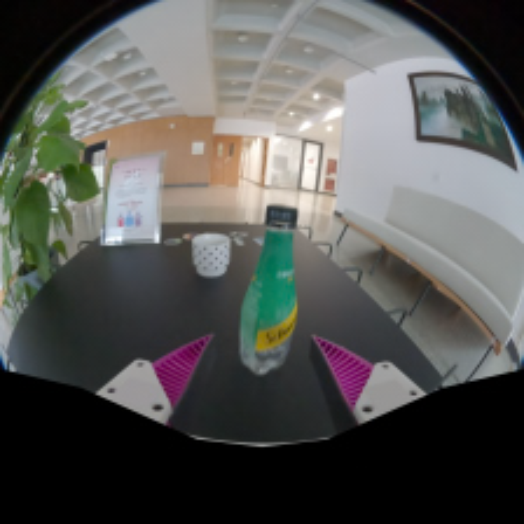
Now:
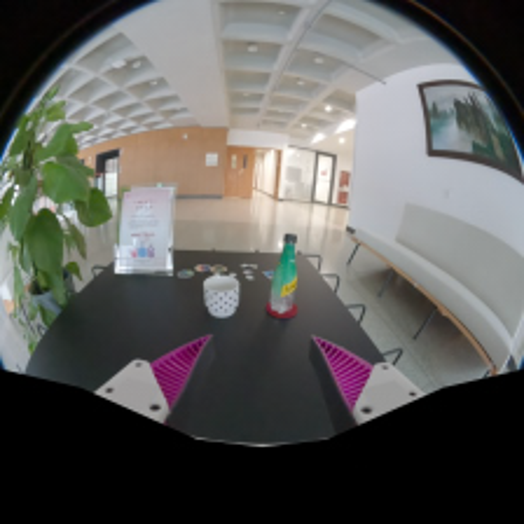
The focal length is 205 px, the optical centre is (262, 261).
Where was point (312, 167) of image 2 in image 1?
[299, 155]
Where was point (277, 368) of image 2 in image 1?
hidden
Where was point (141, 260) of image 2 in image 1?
[128, 230]
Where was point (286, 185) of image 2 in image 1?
[272, 173]
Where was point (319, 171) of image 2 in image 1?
[306, 159]
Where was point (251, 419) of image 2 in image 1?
[251, 382]
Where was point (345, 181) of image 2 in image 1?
[332, 168]
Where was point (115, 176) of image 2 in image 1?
[101, 169]
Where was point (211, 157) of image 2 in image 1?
[197, 146]
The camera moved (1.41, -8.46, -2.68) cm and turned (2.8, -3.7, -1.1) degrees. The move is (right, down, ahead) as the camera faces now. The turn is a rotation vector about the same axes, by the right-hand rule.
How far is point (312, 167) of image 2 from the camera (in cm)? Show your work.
Same point in image 1: (299, 155)
Lens distortion: too large to triangulate
Depth ≈ 634.3 cm
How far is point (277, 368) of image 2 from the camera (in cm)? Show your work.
Same point in image 1: hidden, so can't triangulate
Depth ≈ 36.2 cm
